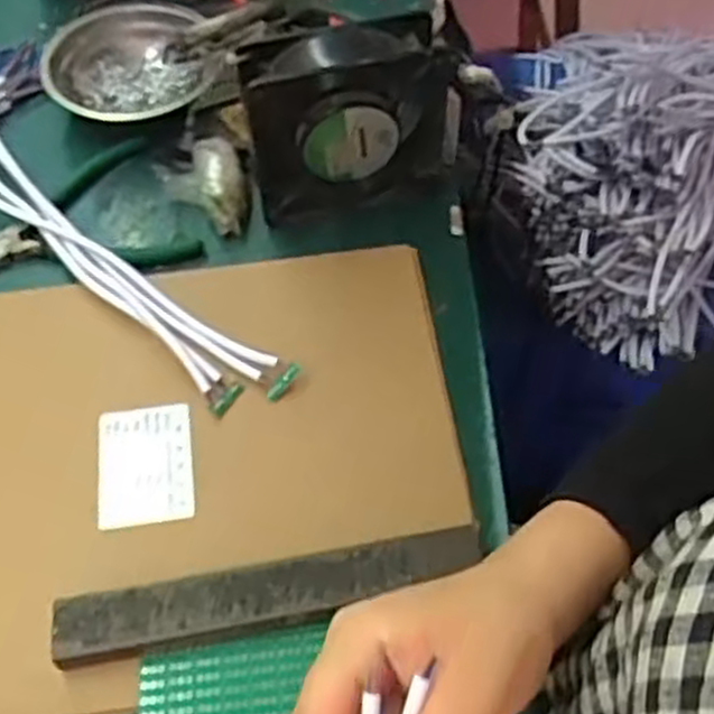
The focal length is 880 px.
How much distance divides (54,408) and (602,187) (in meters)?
0.556

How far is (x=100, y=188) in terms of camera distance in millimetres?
619

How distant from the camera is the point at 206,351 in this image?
511 mm

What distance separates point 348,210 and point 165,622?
29.6 cm

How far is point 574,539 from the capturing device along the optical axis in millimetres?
353

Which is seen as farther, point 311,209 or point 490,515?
point 311,209

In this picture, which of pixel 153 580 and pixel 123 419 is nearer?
pixel 153 580

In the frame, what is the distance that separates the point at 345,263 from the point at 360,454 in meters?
0.131

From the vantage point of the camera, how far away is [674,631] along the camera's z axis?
27.1 cm

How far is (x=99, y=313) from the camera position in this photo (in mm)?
525

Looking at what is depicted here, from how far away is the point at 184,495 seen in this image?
1.538 ft

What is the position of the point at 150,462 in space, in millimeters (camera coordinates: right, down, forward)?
(-113, 58, 481)

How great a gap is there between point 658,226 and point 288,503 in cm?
51.4

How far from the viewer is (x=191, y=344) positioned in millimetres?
513

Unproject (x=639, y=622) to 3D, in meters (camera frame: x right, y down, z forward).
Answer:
(0.094, 0.089, 0.299)

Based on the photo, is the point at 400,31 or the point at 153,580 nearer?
the point at 153,580

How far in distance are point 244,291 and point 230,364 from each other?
0.179 ft

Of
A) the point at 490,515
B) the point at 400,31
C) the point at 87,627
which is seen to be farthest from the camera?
the point at 400,31

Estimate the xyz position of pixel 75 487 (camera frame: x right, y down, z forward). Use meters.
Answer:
(-0.154, 0.071, 0.477)

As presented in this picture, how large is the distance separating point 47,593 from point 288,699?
137mm

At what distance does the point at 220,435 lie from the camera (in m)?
0.491

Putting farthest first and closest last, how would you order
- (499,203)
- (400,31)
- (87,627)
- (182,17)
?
1. (499,203)
2. (182,17)
3. (400,31)
4. (87,627)

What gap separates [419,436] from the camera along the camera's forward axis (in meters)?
0.482
